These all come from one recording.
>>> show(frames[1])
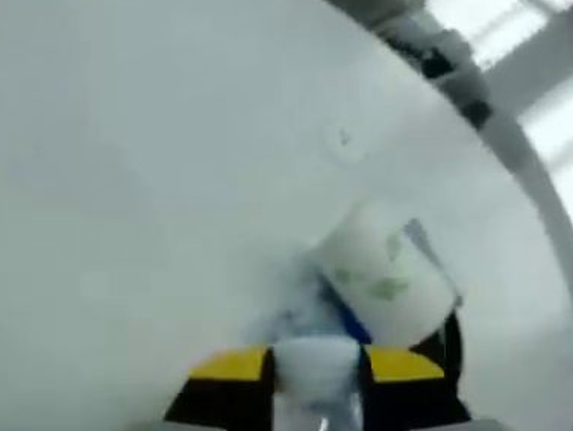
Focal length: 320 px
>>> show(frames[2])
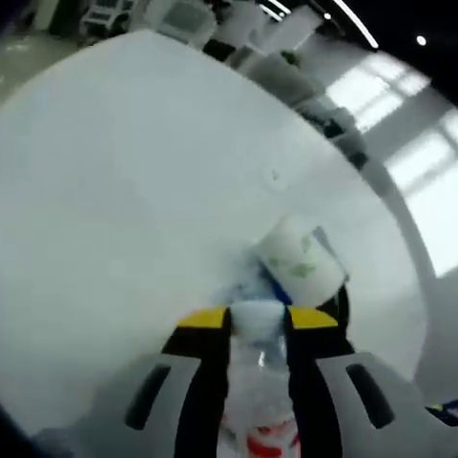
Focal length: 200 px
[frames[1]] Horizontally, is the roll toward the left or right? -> right
